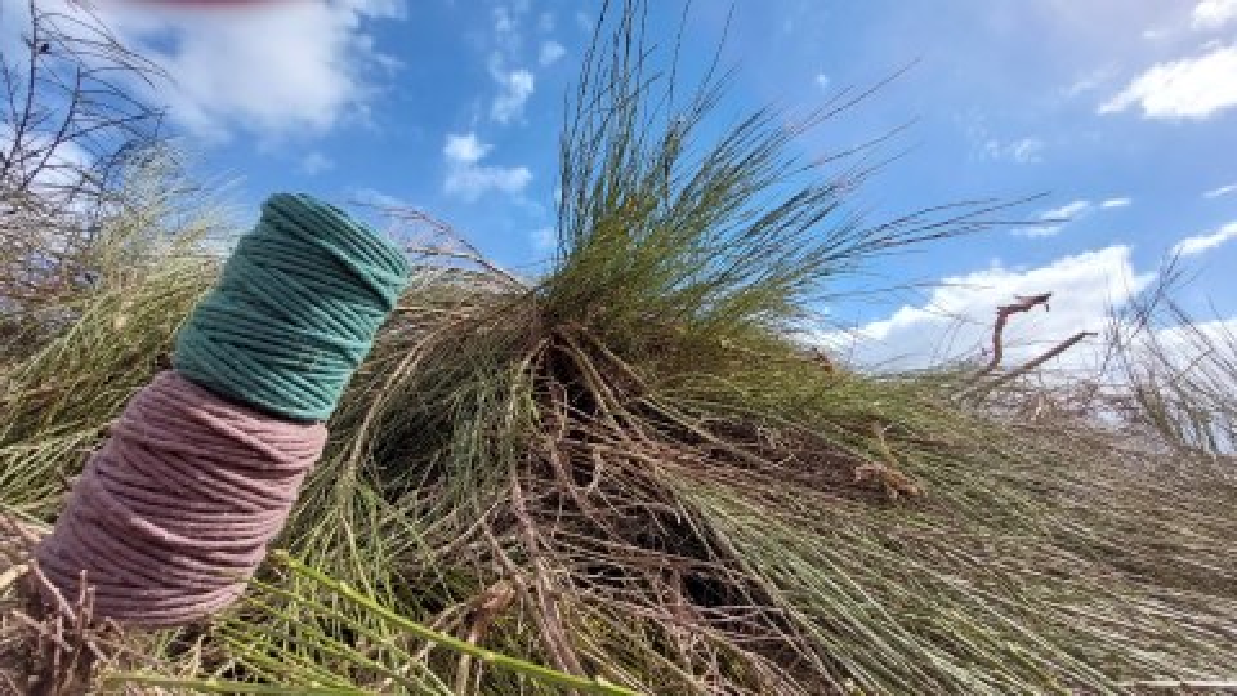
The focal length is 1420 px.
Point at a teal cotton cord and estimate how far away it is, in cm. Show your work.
Location: (292, 310)
Endpoints: (220, 395), (364, 225)
Apparent size = √((364 - 220)² + (395 - 225)²) = 223 px
True size ≈ 10.6 cm
Distance from the camera = focal length × true size / apparent size = 1420 × 10.6 / 223 = 67.5 cm
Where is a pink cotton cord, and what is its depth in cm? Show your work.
Location: (179, 506)
Endpoints: (65, 594), (279, 418)
Apparent size = √((279 - 65)² + (594 - 418)²) = 277 px
True size ≈ 12.8 cm
Distance from the camera = focal length × true size / apparent size = 1420 × 12.8 / 277 = 65.6 cm
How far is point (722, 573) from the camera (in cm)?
88.1
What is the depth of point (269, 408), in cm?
67.7
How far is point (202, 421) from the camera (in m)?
0.66
